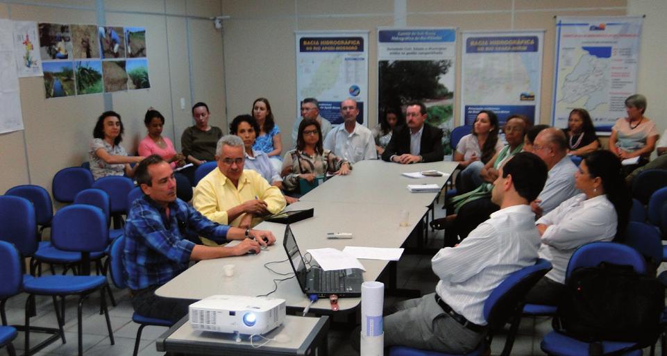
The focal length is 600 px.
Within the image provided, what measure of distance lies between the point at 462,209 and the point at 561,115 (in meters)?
3.75

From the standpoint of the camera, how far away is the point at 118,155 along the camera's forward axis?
242 inches

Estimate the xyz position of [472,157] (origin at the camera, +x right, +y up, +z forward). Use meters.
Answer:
(1.50, 0.22, 6.50)

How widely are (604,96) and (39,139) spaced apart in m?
6.82

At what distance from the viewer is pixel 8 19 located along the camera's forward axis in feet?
17.3

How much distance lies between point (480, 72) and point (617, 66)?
1.75m

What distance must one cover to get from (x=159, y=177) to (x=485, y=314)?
1.85 m

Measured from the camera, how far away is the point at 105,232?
4.31 metres

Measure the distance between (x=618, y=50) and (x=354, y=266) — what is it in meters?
6.42

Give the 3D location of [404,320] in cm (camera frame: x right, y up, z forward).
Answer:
(33, -67, 282)

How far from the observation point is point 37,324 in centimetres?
442

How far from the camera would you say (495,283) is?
2.65 metres

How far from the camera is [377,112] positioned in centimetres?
884

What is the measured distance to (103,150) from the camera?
6.01 m

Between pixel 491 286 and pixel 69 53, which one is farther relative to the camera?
pixel 69 53

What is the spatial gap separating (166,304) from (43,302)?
2.22 metres

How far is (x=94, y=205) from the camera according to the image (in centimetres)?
476

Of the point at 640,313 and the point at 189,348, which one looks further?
the point at 640,313

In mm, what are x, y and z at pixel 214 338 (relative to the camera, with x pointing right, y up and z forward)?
(-456, -615, 2293)

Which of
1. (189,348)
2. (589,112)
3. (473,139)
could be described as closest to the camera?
(189,348)

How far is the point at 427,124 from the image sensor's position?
21.7 ft

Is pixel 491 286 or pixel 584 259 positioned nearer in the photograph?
pixel 491 286

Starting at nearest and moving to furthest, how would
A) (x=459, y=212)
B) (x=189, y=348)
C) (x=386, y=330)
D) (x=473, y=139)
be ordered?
(x=189, y=348)
(x=386, y=330)
(x=459, y=212)
(x=473, y=139)
